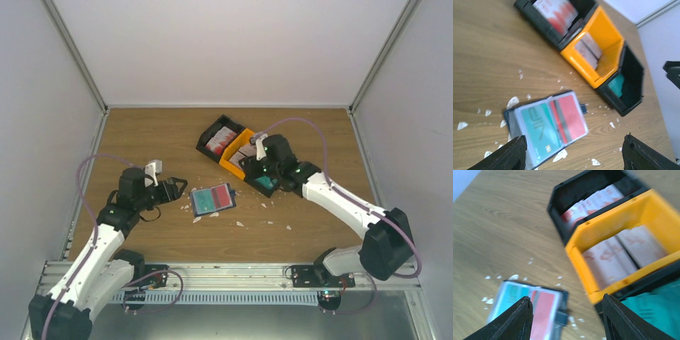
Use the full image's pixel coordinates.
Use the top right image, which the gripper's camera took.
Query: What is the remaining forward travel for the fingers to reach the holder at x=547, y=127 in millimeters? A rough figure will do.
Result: 134 mm
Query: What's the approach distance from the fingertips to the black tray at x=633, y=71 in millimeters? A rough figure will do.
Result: 373 mm
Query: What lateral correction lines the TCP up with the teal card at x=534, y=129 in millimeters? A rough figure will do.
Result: 64 mm to the left
